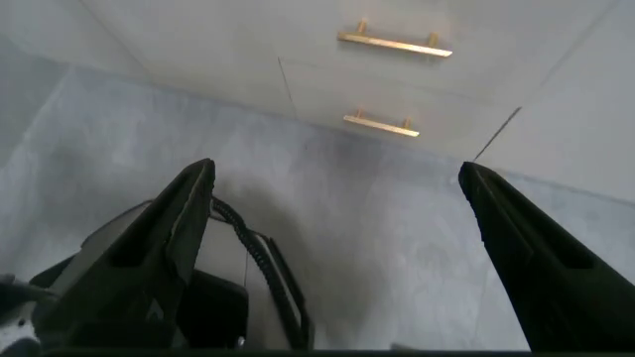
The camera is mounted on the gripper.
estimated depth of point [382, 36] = 47.8 centimeters
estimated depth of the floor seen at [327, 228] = 76.4 centimeters
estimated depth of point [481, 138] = 66.5 centimeters
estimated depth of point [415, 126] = 69.3 centimeters
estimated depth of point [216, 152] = 85.3 centimeters
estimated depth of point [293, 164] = 81.0 centimeters
